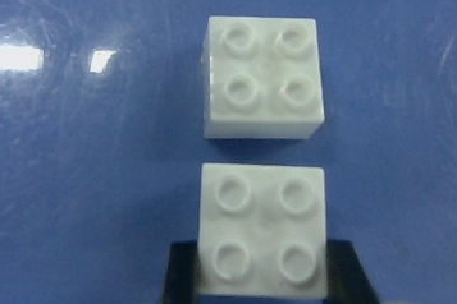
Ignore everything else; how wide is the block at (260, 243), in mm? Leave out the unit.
31
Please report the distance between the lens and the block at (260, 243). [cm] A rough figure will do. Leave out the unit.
15
